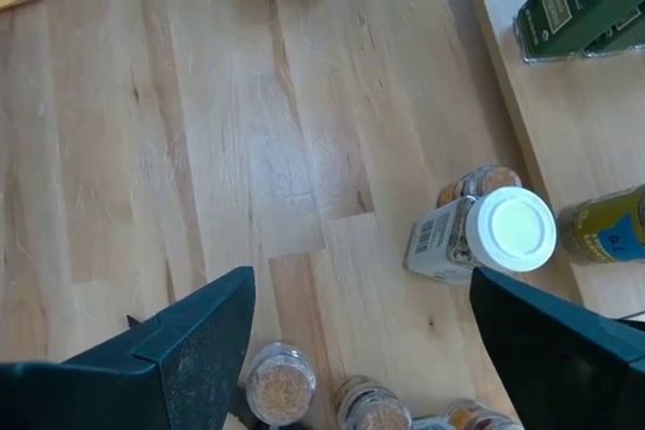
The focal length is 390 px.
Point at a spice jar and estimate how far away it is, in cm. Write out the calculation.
Location: (282, 378)
Opposite edges: (250, 374), (311, 395)
Size in the image = sqrt((311 - 250)^2 + (395 - 374)^2) = 65 px
Real size: about 3.5 cm
Distance = focal length * real size / size in the image = 390 * 3.5 / 65 = 21.0 cm
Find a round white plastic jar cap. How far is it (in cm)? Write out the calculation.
Location: (510, 228)
Opposite edges: (466, 229), (556, 229)
Size in the image = 556 - 466 = 90 px
Real size: about 4.6 cm
Distance = focal length * real size / size in the image = 390 * 4.6 / 90 = 19.9 cm
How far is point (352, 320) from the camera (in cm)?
28.0
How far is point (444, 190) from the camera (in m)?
0.306
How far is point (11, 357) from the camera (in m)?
0.243
